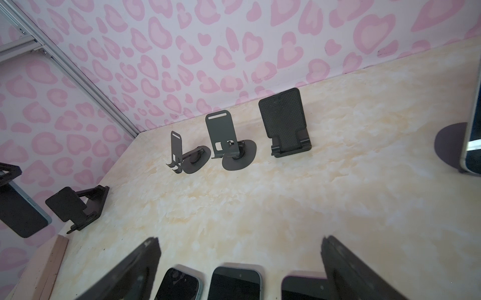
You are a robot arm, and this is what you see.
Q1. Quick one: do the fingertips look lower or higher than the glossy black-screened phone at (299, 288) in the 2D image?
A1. Higher.

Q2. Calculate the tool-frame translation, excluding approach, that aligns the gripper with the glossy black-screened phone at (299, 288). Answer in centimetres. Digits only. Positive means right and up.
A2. (6.7, -11.9)

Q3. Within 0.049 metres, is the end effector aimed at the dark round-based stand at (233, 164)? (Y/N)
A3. N.

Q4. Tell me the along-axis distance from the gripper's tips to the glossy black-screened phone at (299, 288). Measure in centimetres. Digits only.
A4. 3.7

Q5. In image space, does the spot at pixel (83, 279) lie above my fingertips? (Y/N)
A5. N.

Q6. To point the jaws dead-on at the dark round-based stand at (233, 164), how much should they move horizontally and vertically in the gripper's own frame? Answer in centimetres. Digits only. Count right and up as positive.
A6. (-0.9, -10.1)

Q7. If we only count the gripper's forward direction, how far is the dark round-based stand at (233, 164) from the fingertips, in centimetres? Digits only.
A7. 25.2

